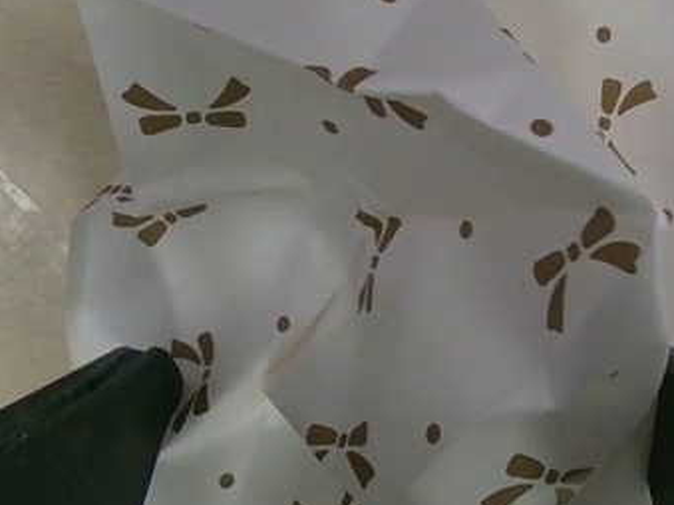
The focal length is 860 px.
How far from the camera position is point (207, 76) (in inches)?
4.99

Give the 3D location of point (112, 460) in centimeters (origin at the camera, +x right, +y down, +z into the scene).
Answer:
(-3.2, 3.0, 12.9)

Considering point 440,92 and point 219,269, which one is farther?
point 219,269

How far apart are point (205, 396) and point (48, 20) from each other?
0.257 ft

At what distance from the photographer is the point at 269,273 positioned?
0.139 meters

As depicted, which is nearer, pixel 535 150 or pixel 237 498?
pixel 535 150

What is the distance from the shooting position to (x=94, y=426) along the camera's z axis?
122mm

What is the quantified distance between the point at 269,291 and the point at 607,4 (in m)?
0.079

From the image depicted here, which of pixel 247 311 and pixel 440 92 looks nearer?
pixel 440 92

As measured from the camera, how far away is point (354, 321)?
0.132m

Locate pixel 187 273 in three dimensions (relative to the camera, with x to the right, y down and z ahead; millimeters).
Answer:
(-23, 3, 141)

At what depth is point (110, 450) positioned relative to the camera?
12.8cm

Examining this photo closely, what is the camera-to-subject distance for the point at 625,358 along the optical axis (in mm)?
121

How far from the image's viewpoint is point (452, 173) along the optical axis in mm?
121

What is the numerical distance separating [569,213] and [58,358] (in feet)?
0.410

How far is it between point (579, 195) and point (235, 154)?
0.052m

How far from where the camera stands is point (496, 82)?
11.7 cm

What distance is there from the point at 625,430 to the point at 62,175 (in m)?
0.120

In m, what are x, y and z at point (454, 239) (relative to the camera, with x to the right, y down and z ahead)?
(0.018, -0.002, 0.125)

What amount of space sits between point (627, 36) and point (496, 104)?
0.051 metres

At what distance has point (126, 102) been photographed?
13.5cm
